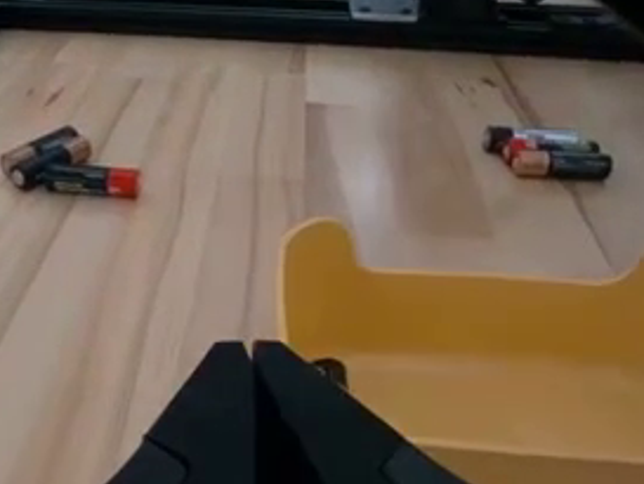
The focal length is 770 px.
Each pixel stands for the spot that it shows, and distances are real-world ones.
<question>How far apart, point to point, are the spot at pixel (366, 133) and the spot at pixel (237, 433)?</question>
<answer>412 millimetres.</answer>
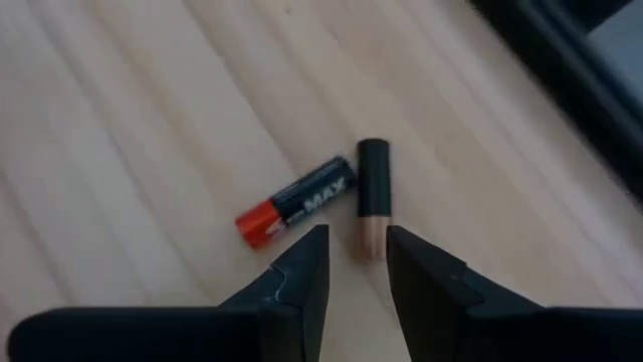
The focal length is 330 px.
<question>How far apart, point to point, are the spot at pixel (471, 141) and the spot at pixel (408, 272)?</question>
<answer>100 millimetres.</answer>
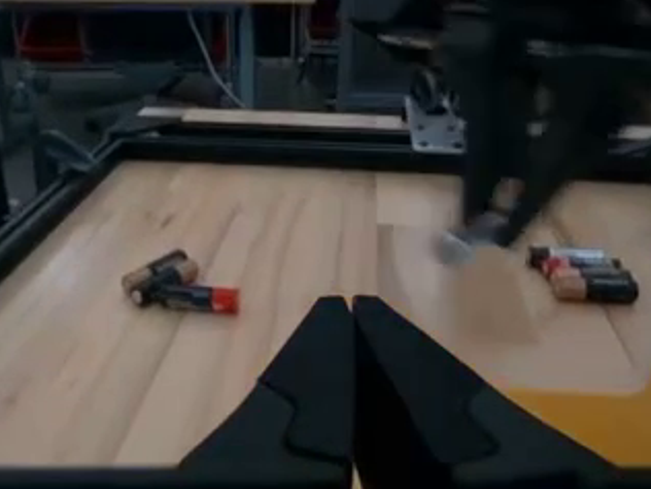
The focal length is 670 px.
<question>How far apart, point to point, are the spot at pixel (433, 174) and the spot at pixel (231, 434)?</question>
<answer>582 millimetres.</answer>
